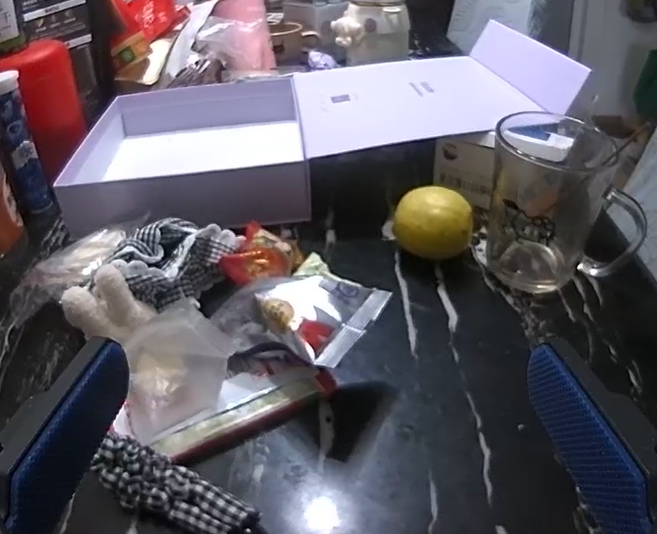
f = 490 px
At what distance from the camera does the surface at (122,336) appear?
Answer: about 0.277 metres
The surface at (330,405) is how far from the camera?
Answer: about 0.274 metres
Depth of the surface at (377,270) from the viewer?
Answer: about 0.365 metres
